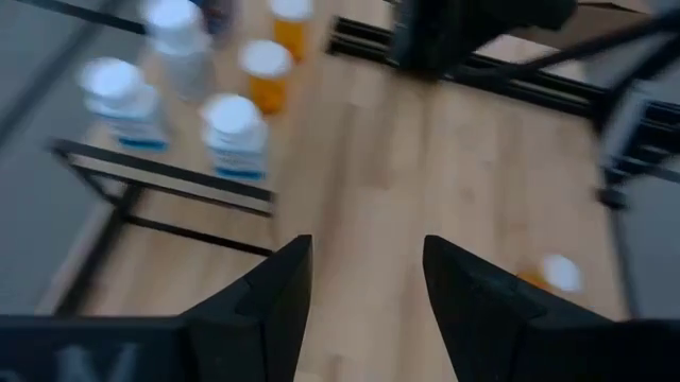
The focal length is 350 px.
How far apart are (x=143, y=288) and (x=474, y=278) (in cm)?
45.4

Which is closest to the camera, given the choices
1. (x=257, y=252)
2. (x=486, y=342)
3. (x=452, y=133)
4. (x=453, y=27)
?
(x=486, y=342)

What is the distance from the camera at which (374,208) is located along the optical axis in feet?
1.707

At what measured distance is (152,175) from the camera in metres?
0.309

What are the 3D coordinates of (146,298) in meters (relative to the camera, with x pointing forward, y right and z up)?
(0.418, -0.241, -0.128)

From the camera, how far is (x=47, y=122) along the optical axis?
1.420 m

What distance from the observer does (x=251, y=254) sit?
1.517 ft

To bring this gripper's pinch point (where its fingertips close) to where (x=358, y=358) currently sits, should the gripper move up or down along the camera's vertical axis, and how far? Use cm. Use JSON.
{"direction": "down", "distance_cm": 18.5}

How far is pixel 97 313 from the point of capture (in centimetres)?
40.3

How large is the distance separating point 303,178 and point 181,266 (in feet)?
0.678

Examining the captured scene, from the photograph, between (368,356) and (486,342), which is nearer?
(486,342)

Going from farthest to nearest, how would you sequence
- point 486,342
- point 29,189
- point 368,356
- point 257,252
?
point 29,189, point 257,252, point 368,356, point 486,342

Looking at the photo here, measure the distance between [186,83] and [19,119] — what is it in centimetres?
159.1

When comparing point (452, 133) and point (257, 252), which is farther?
point (452, 133)

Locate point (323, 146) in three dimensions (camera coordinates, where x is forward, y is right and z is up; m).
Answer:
(0.555, -0.030, 0.076)

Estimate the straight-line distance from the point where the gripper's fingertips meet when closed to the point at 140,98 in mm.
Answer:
277

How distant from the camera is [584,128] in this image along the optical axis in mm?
665

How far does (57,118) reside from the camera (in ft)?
4.717

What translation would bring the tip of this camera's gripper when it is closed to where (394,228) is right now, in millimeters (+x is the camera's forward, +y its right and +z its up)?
(402, 68, -32)

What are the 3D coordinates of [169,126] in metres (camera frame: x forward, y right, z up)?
(0.341, -0.172, 0.067)

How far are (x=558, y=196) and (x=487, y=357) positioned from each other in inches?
24.16

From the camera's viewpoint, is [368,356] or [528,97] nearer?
[368,356]

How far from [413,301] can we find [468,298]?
1.358 feet

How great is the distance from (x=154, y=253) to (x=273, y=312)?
448 mm

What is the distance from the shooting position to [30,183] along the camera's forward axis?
1.296 meters

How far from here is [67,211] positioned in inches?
49.76

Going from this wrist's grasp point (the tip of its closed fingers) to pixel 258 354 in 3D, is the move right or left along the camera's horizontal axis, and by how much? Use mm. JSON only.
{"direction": "left", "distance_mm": 24}
